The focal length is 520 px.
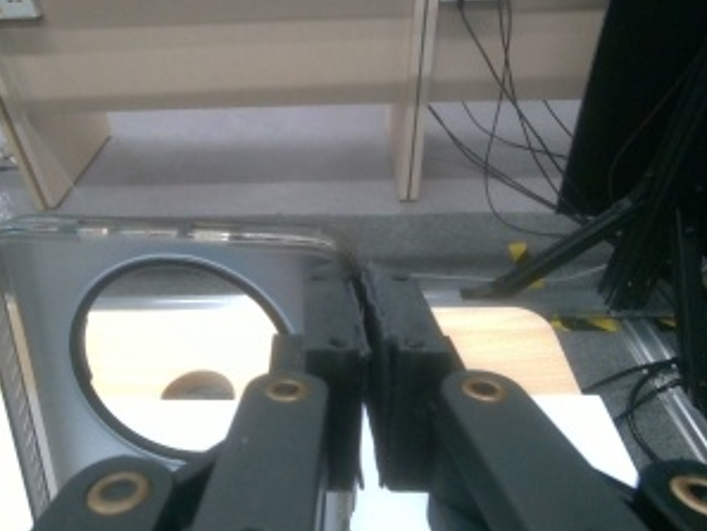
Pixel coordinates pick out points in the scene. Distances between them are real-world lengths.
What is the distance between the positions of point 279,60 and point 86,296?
1.409 metres

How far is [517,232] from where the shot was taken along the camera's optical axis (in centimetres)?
155.8

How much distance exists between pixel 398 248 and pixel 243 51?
693mm

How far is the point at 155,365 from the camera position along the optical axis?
1.122 feet

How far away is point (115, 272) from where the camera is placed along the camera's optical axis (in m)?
0.129

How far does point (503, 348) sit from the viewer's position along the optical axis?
1.174 ft

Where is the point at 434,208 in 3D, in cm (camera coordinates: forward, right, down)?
(165.1, 24.8, -17.9)

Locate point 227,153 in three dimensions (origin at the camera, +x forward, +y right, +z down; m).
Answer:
(1.934, -0.481, -0.425)

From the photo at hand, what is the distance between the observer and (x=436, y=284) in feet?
4.533

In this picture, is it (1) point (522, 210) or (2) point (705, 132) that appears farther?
(1) point (522, 210)

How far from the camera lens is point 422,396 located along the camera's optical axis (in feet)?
0.254

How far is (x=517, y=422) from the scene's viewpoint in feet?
0.213

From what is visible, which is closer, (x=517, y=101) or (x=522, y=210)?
(x=517, y=101)

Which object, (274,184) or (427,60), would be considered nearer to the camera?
(427,60)

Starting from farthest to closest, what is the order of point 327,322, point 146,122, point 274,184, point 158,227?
point 146,122, point 274,184, point 158,227, point 327,322

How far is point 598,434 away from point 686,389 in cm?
94.0

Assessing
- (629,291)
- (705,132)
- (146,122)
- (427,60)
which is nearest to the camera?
(705,132)

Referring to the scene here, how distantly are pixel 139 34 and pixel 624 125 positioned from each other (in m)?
1.207

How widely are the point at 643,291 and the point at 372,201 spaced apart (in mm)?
794

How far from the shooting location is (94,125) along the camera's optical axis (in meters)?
1.862

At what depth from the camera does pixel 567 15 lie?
1.287 metres

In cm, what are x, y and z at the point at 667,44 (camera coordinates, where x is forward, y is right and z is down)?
(105.8, 60.5, -42.9)

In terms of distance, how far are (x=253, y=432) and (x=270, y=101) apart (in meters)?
1.530
